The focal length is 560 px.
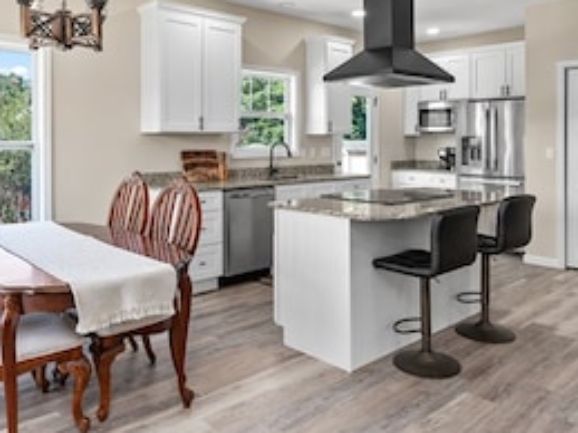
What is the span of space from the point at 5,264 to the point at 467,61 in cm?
568

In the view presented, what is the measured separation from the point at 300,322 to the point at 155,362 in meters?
0.87

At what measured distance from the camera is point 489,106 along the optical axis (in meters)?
6.37

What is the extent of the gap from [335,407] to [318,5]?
401 cm

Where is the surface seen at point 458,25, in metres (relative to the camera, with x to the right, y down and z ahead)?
(2.03, -2.31, 6.49)

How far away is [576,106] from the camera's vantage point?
5.26 metres

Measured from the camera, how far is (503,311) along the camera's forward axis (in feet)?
14.2

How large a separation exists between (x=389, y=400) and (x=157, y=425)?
3.67 ft

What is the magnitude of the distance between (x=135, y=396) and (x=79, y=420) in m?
0.40

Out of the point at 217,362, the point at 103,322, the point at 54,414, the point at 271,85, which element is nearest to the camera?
the point at 103,322

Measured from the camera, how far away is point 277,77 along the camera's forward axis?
5.96 meters

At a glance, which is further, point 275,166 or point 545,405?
point 275,166

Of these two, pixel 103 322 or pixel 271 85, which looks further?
pixel 271 85

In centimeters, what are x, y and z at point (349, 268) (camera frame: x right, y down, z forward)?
(33, 26, 318)

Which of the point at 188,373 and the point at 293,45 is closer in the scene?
the point at 188,373

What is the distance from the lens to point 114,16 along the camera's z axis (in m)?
4.47

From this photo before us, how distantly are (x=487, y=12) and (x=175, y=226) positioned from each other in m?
4.35

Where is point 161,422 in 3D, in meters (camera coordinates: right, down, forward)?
(-0.58, 0.91, 2.74)

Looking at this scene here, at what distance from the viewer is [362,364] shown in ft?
11.0

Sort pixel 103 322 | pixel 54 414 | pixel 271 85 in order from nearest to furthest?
pixel 103 322 < pixel 54 414 < pixel 271 85

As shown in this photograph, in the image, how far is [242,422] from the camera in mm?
2742

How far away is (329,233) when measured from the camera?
3.28 m

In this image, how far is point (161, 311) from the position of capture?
2566mm
